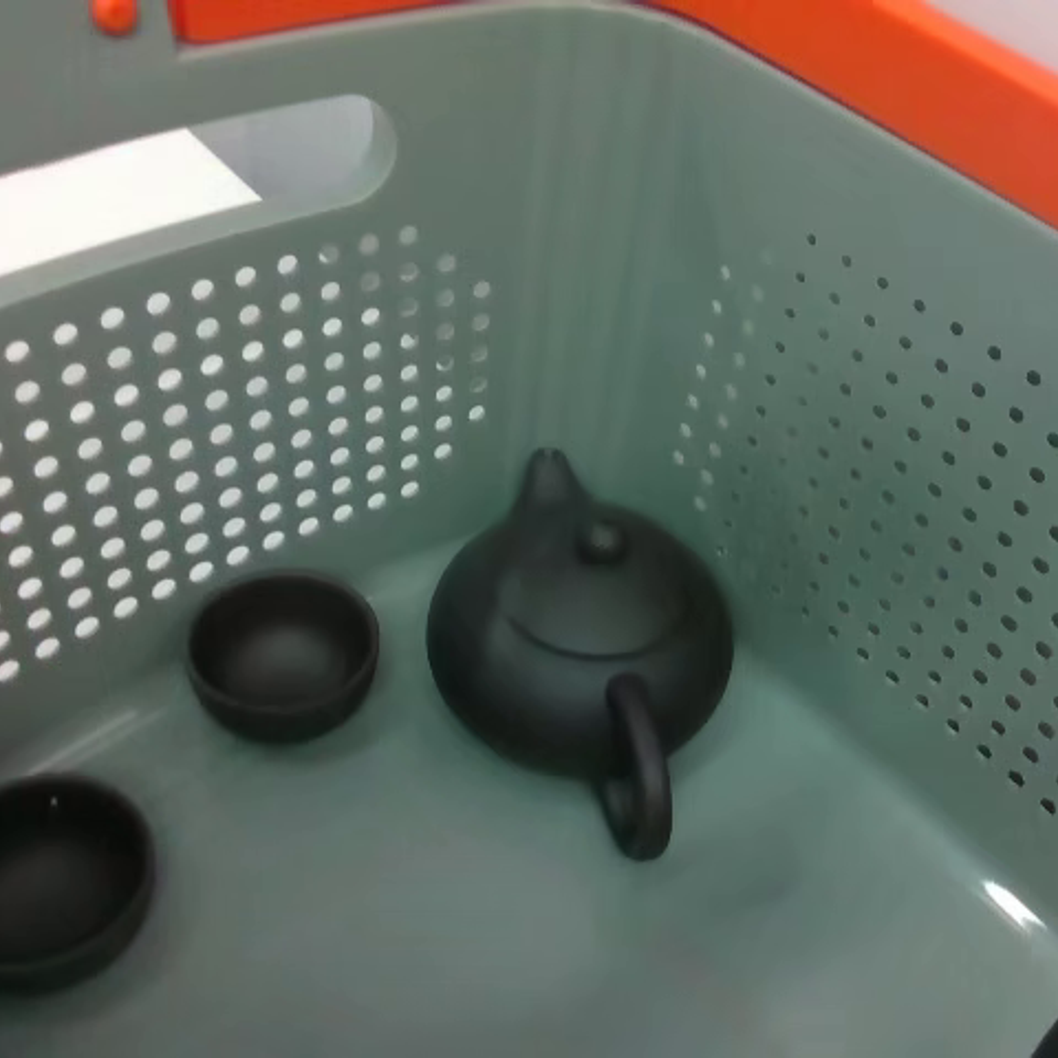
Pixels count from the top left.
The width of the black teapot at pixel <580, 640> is 8 cm.
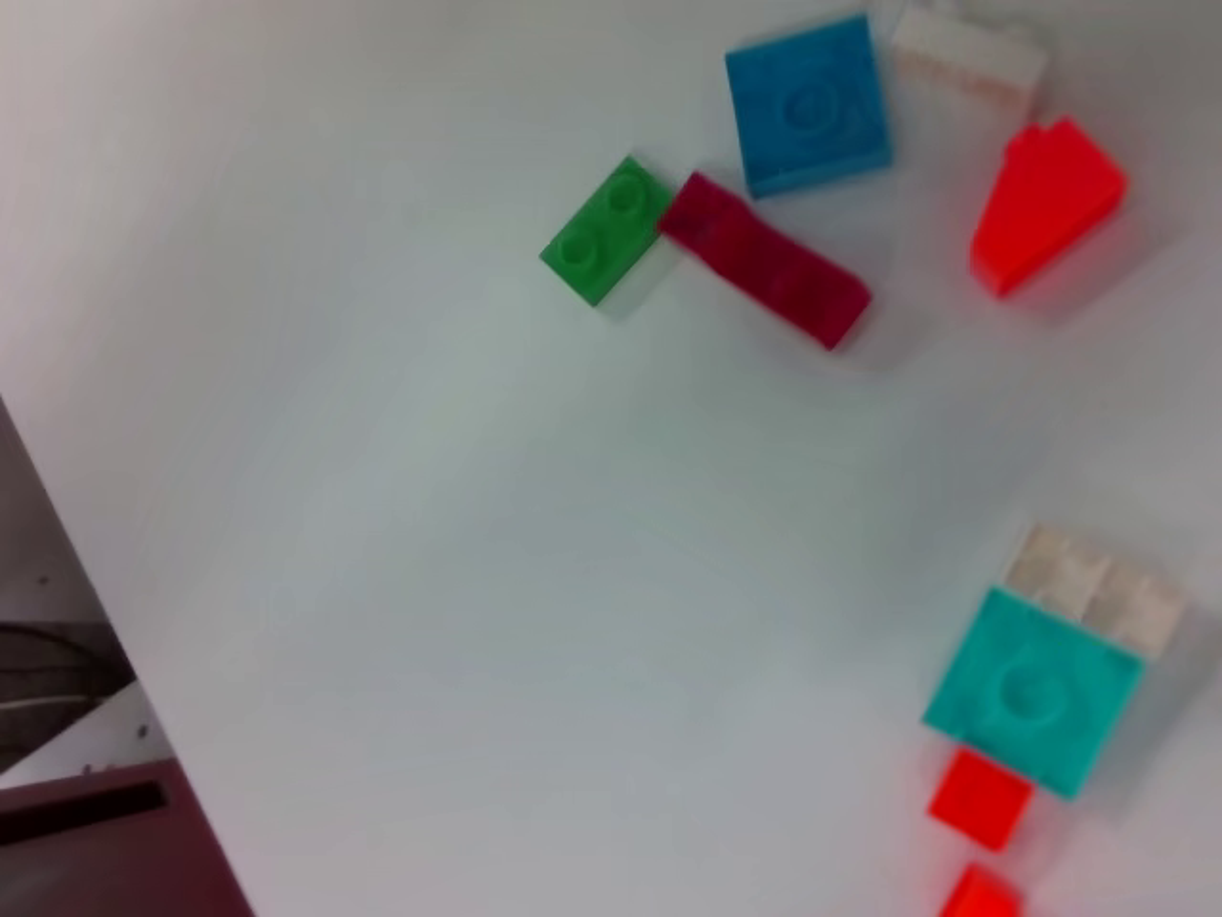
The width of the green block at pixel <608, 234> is 2 cm.
